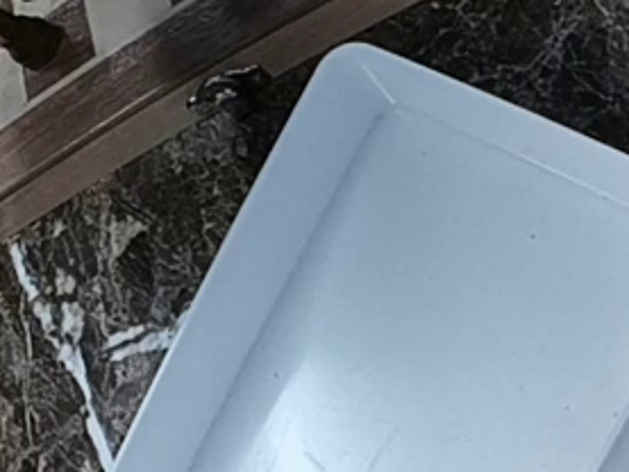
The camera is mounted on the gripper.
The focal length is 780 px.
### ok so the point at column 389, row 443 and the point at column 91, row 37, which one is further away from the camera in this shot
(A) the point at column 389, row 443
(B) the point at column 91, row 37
B

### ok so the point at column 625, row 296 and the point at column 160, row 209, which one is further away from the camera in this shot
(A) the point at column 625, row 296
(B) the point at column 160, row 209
B

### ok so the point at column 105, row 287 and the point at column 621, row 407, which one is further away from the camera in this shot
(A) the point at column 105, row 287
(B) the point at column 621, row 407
A

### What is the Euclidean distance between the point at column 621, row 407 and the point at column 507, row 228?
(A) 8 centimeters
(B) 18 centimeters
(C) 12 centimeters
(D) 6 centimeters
D

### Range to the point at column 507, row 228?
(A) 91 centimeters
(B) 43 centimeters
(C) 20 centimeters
C

